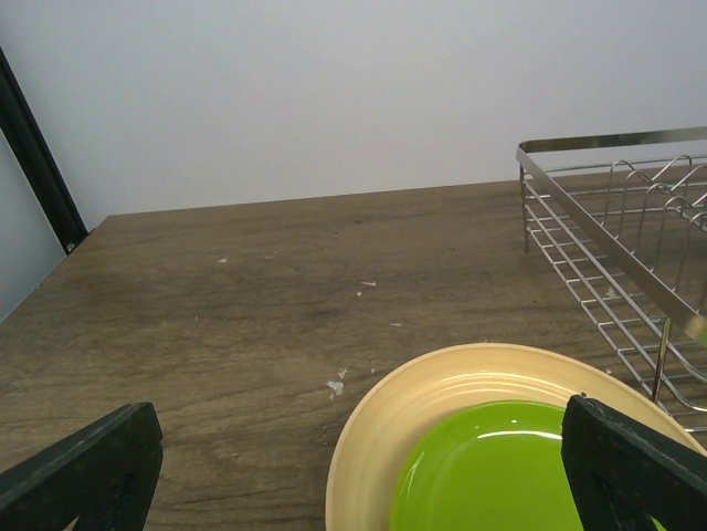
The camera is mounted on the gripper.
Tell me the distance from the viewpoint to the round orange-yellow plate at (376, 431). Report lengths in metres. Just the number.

0.246

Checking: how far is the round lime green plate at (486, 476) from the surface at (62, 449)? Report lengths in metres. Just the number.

0.214

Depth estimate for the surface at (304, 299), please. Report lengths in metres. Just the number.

0.437

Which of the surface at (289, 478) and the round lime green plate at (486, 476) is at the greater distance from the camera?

surface at (289, 478)

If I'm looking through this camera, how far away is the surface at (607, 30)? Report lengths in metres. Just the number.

0.541

